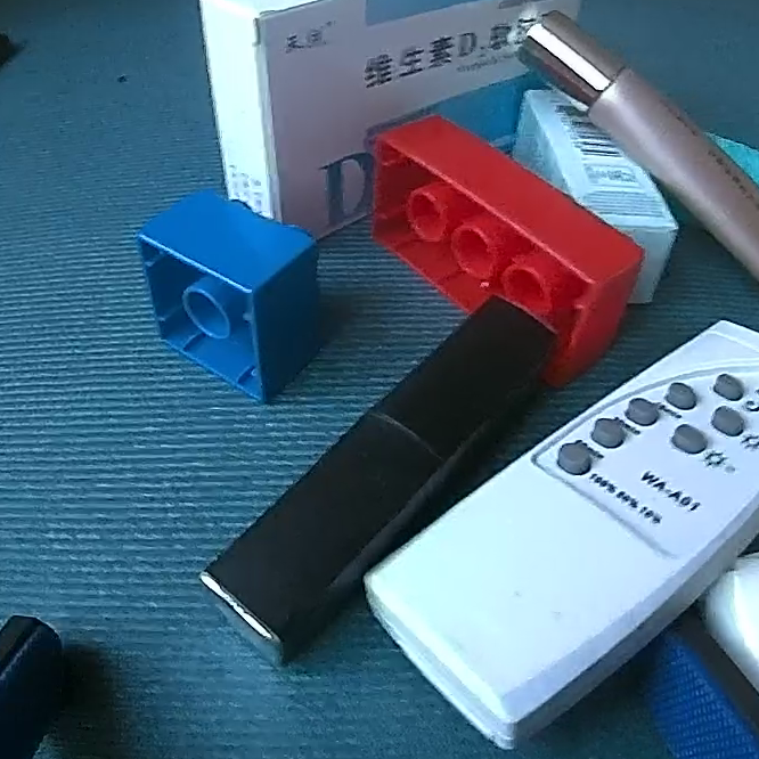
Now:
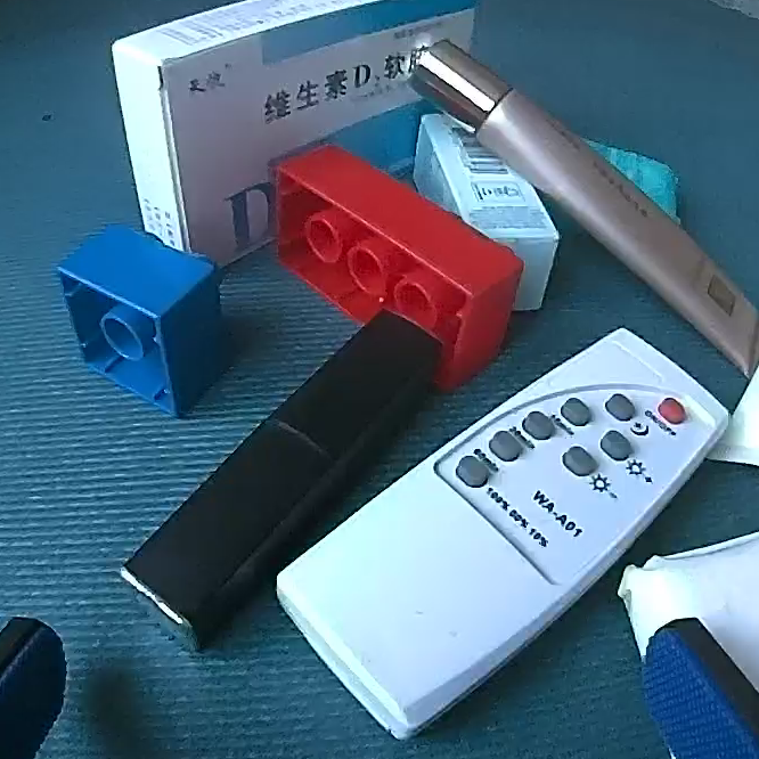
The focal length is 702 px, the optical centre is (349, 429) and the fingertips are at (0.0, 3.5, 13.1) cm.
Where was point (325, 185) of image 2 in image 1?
[431, 157]
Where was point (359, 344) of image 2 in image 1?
[469, 332]
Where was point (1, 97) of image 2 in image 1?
[72, 58]
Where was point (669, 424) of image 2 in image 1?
out of view
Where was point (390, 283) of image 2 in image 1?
[499, 266]
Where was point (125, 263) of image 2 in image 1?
[212, 232]
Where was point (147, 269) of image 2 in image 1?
[237, 239]
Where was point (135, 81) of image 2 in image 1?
[226, 35]
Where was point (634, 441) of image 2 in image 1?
[746, 417]
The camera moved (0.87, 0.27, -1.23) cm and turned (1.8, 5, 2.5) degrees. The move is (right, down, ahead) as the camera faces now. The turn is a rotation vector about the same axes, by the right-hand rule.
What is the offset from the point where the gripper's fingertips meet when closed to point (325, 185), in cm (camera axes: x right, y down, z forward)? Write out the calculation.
In image 1: (431, 157)
Lens distortion: too large to triangulate
Estimated depth ≈ 15.9 cm
Right of the camera ≈ -0.6 cm
Down from the camera ≈ -5.8 cm
From the fingertips = (right, down, depth) − fingertips = (-0.6, -5.8, 15.9) − (0.0, 3.5, 13.1) = (-0.6, -9.3, 2.8) cm
If I closed now, would that point be between the fingertips? no
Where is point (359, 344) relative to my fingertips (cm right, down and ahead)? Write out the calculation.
In image 1: (469, 332)
Lens distortion: small
Without the rotation = (469, 332) rotated by (-1.8, -5, -2.5) degrees = (403, 352)
Shift in x = 403 − 359 = 44 px
Pixels from centre = 403 − 349 = 54 px
Depth = (focal length × move right − pixels from centre × move ahead) ÷ shift = (702 × 0.87 − 54 × (-1.23)) ÷ 44 = (610.74 − (-66.42)) ÷ 44 = 677.16 ÷ 44 = 15.4 cm
Right of the camera = (x − centre x) × depth ÷ focal length = (359 − 349) × 15.4 ÷ 702 = 0.2 cm
Down from the camera = (y − centre y) × depth ÷ focal length = (344 − 429) × 15.4 ÷ 702 = -1.9 cm
From the fingertips = (right, down, depth) − fingertips = (0.2, -1.9, 15.4) − (0.0, 3.5, 13.1) = (0.2, -5.4, 2.3) cm
If I closed now, would that point be between the fingertips? no
